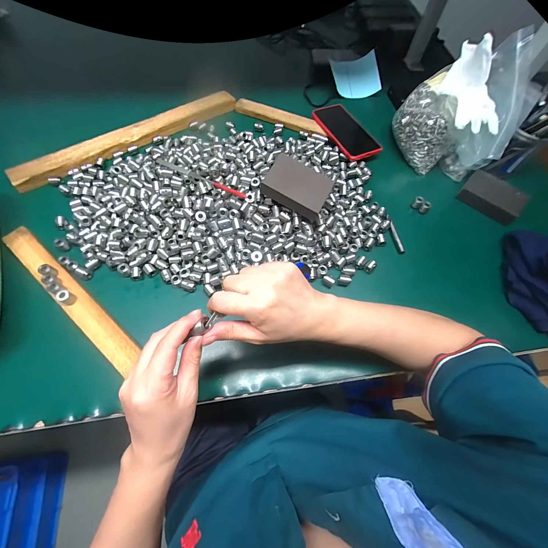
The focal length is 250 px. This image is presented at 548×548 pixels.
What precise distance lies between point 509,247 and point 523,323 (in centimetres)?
12.9

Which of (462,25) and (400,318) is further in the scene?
(462,25)

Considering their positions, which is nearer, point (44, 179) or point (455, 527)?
point (455, 527)

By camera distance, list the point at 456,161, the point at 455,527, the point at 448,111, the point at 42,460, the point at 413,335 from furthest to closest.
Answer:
the point at 42,460
the point at 456,161
the point at 448,111
the point at 413,335
the point at 455,527

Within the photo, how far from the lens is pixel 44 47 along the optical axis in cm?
73.4

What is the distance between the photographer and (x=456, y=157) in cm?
51.4

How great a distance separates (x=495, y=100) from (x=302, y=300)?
543 mm

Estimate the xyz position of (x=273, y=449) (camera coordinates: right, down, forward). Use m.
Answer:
(-0.001, 0.170, 0.243)

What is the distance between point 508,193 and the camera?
0.465 m

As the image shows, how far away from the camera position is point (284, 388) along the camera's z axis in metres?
0.329

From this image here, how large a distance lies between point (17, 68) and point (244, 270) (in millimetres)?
1012

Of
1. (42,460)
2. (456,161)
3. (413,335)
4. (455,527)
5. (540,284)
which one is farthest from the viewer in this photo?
(42,460)

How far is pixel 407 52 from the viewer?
67.5cm

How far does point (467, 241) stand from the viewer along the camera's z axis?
47.3cm

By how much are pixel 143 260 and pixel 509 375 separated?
0.462 meters

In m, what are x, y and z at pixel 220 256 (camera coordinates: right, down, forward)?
(-0.084, -0.028, 0.397)

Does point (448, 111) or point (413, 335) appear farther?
point (448, 111)

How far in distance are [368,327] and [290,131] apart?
462 millimetres

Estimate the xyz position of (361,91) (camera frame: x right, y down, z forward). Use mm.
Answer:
(211, -441, 606)

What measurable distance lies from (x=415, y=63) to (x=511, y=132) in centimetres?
40.9

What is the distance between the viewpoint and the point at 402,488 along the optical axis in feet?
0.511

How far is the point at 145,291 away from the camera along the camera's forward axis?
38.2cm

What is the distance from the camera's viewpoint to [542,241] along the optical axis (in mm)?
406
